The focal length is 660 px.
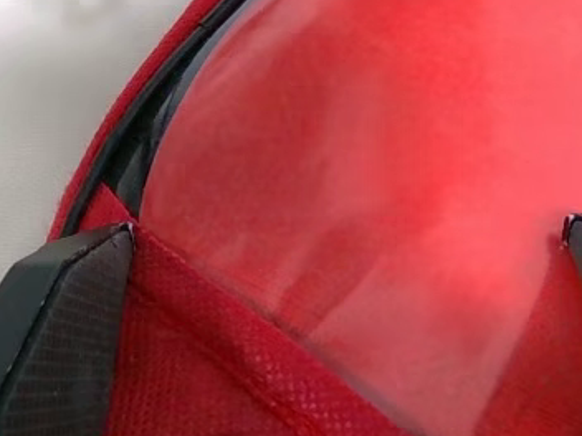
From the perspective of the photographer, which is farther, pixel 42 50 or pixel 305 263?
pixel 42 50

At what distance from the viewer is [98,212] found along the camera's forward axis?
10.7 centimetres

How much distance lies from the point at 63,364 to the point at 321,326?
40mm

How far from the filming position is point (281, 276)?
10.2 centimetres

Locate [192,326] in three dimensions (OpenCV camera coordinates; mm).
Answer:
(-14, 16, 96)

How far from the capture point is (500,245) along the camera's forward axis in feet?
0.344

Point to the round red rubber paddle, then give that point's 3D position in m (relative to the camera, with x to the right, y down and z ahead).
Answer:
[457,174], at (0.028, -0.007, 0.109)

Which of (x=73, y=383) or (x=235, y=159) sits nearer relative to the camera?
(x=73, y=383)

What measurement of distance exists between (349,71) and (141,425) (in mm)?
67

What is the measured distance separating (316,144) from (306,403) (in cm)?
4.3

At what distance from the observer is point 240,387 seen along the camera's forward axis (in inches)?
3.65

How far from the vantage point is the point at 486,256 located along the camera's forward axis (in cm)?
10.4

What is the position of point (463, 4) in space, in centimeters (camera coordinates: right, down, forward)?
(3.2, -4.0, 12.1)

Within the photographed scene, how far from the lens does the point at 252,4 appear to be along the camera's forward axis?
0.396 ft

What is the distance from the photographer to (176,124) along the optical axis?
0.112 m

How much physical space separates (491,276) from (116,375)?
59 mm

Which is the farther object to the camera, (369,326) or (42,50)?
(42,50)

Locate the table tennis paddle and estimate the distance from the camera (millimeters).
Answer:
(424,159), 109 millimeters

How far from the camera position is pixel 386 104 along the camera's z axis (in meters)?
0.112
